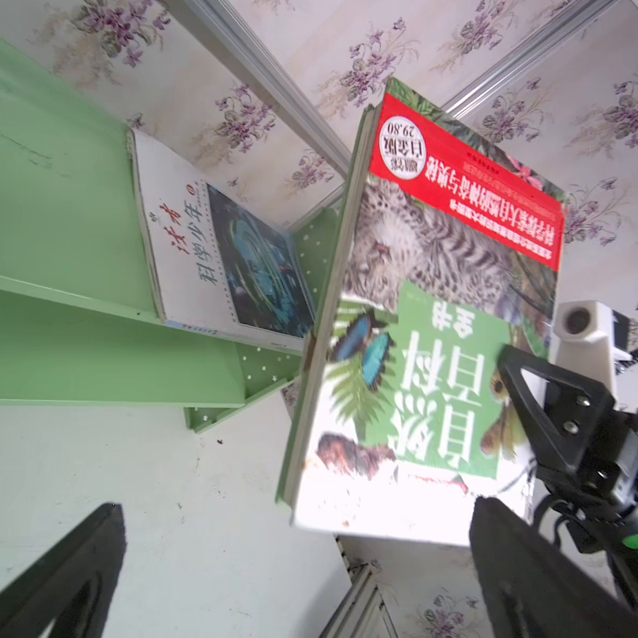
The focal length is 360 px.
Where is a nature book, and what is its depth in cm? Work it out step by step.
Location: (409, 439)
Endpoints: (397, 537), (474, 132)
Apparent size = √((474 − 397)² + (537 − 132)²) = 412 px
Real size ≈ 26.3 cm
Distance from the camera = focal length × real size ÷ apparent size = 360 × 26.3 ÷ 412 = 23.0 cm
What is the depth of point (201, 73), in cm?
51.5
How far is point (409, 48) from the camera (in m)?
0.617
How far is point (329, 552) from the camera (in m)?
0.733
